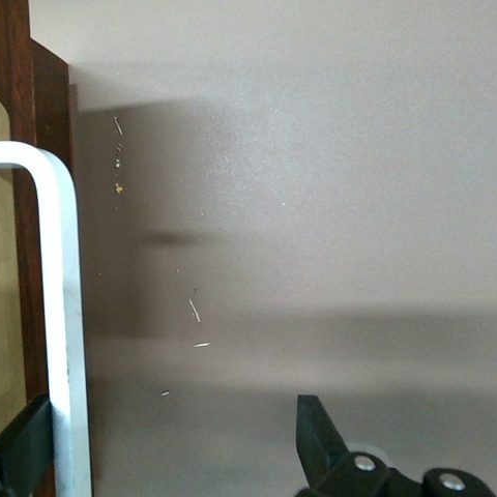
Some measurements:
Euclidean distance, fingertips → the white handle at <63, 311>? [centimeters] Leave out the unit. 6.4
